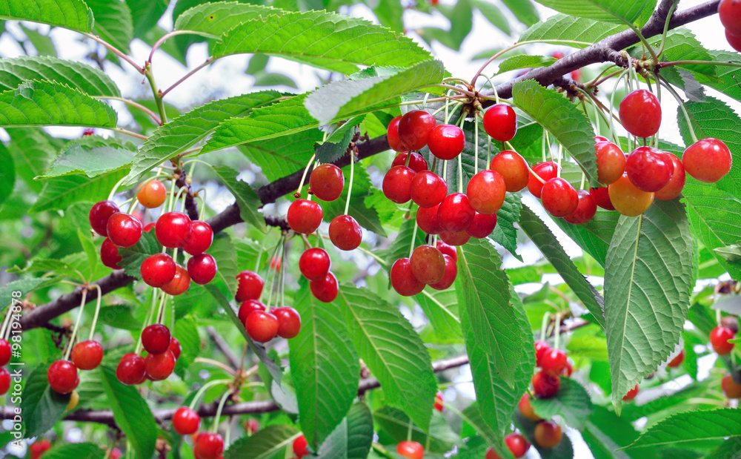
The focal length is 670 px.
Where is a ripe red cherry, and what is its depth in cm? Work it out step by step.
Location: (708, 160)
Endpoints: (682, 161), (732, 159)
Apparent span = sqrt((732 - 682)^2 + (161 - 159)^2) = 50 px
Real span ≈ 2.0 cm
Depth = focal length * real span / apparent span = 670 * 2.0 / 50 = 26.8 cm
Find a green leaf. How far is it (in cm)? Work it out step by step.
Location: (321, 41)
Endpoints: (224, 35), (428, 53)
Apparent span = sqrt((428 - 224)^2 + (53 - 35)^2) = 205 px
Real span ≈ 10.0 cm
Depth = focal length * real span / apparent span = 670 * 10.0 / 205 = 32.7 cm
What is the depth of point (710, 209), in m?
0.312
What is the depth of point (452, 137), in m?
0.267
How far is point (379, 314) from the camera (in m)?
0.421
